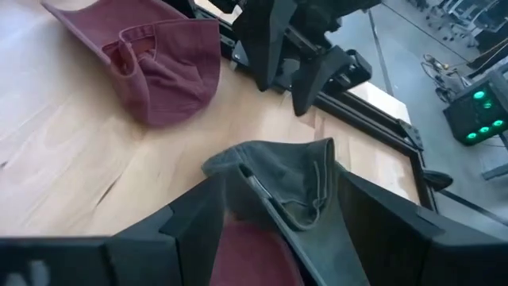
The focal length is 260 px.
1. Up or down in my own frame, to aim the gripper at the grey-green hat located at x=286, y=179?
down
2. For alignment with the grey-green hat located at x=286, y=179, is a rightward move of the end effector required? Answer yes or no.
yes
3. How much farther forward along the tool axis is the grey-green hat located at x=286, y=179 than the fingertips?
8.0 inches
